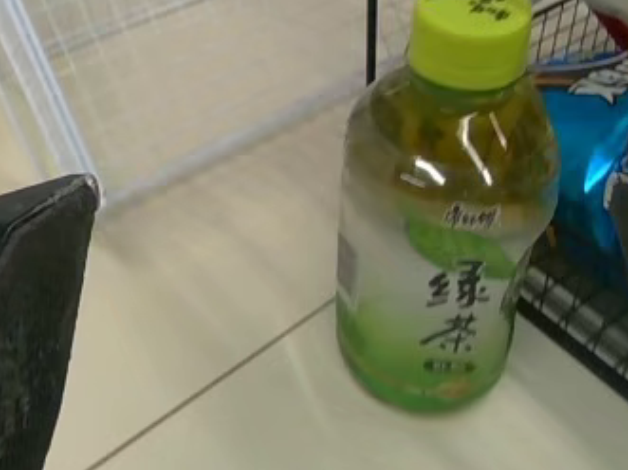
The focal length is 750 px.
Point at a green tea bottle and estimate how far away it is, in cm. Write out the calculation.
Position in the image: (450, 154)
Edge pixels: (342, 187), (554, 200)
Size in pixels = √((554 - 342)² + (200 - 187)²) = 212 px
Actual size ≈ 6.2 cm
Distance from the camera = focal length · actual size / size in pixels = 750 · 6.2 / 212 = 21.9 cm
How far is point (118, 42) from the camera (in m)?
0.475
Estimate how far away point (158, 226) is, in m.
0.354
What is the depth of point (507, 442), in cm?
26.5
